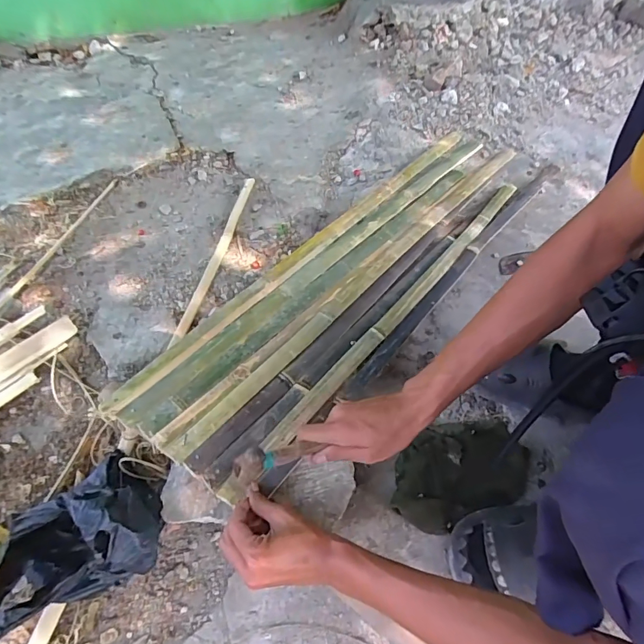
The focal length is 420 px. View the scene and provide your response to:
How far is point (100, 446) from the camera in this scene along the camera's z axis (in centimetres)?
65.0

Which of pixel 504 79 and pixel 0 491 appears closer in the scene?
pixel 0 491

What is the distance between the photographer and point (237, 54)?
152.9 centimetres

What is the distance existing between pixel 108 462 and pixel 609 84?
162.6 cm

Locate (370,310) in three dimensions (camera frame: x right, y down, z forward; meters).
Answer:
(0.085, -0.020, 0.728)

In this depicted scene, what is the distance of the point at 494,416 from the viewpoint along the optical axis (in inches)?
26.12

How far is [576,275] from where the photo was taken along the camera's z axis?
1.367ft

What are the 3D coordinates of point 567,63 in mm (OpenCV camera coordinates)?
(766, -806, 1307)

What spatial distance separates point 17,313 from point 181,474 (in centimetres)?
53.6

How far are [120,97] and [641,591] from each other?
1701 millimetres

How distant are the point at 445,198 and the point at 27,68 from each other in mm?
1765

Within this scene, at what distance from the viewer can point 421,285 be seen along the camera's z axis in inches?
29.52

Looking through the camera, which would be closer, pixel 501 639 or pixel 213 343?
pixel 501 639

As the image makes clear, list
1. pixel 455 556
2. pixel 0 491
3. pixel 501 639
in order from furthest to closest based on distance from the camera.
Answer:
1. pixel 0 491
2. pixel 455 556
3. pixel 501 639

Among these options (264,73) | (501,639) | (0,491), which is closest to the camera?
(501,639)

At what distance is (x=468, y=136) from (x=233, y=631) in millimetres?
1155

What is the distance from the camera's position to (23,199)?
3.525 ft

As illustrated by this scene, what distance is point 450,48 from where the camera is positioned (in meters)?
1.29

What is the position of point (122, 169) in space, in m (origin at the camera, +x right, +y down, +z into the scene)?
(-0.532, -0.405, 1.131)

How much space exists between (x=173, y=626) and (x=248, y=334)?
15.62 inches

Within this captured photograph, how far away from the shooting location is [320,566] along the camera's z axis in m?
0.45

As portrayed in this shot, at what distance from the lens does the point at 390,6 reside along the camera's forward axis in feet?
4.36

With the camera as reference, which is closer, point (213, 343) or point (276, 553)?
point (276, 553)
